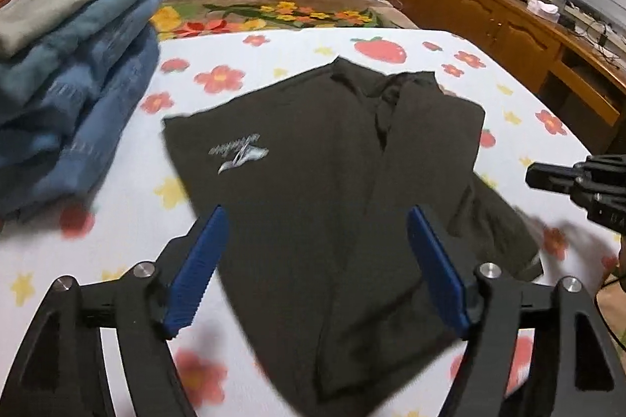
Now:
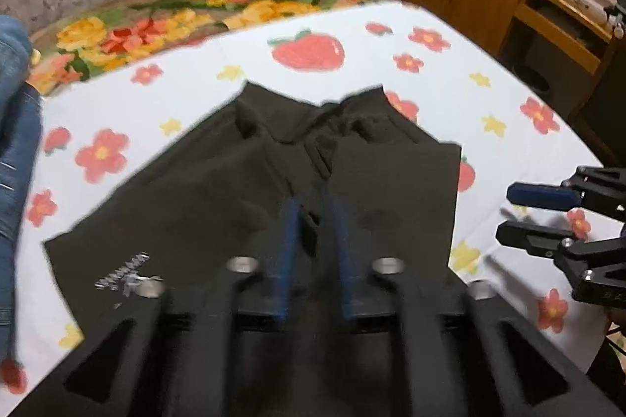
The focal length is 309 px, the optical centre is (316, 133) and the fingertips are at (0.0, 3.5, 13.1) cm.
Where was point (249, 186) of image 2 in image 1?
[343, 108]
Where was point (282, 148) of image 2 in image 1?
[365, 97]
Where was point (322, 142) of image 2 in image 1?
[392, 93]
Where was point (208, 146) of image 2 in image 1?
[310, 86]
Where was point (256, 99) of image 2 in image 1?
[348, 64]
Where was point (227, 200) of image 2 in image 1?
[328, 112]
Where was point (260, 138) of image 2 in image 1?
[350, 87]
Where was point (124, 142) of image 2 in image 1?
[240, 75]
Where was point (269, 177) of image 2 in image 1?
[356, 106]
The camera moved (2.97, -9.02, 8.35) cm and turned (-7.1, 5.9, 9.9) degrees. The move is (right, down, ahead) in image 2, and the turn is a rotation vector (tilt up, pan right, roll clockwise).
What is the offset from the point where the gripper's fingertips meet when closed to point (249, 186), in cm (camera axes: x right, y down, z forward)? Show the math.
Same point in image 1: (343, 108)
Lens distortion: small
With the camera's turn undone = (343, 108) rotated by (7.1, -5.9, -9.9) degrees = (303, 68)
Parallax in y = 68 - 186 = -118 px
Pixels from centre = 68 - 133 = -65 px
Depth = (focal length · move down - pixels from centre · move ahead) / parallax = (309 · (-9.02) - (-65) · 8.35) / (-118) = (-2787.18 - (-542.75)) / (-118) = -2244.43 / (-118) = 19.0 cm
Right of the camera = (x - centre x) · depth / focal length = (249 - 316) · 19.0 / 309 = -4.1 cm
Down from the camera = (y - centre y) · depth / focal length = (186 - 133) · 19.0 / 309 = 3.3 cm
Offset = (right, down, depth) - fingertips = (-4.1, 3.3, 19.0) - (0.0, 3.5, 13.1) = (-4.1, -0.2, 5.9) cm
Between the fingers? no
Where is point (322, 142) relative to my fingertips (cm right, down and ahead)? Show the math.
Same point in image 1: (392, 93)
Lens distortion: small
With the camera's turn undone = (392, 93) rotated by (7.1, -5.9, -9.9) degrees = (349, 45)
Parallax in y = 45 - 142 = -97 px
Pixels from centre = 45 - 133 = -88 px
Depth = (focal length · move down - pixels from centre · move ahead) / parallax = (309 · (-9.02) - (-88) · 8.35) / (-97) = (-2787.18 - (-734.8)) / (-97) = -2052.38 / (-97) = 21.2 cm
Right of the camera = (x - centre x) · depth / focal length = (322 - 316) · 21.2 / 309 = 0.4 cm
Down from the camera = (y - centre y) · depth / focal length = (142 - 133) · 21.2 / 309 = 0.6 cm
Offset = (right, down, depth) - fingertips = (0.4, 0.6, 21.2) - (0.0, 3.5, 13.1) = (0.4, -2.9, 8.1) cm
Between the fingers? no
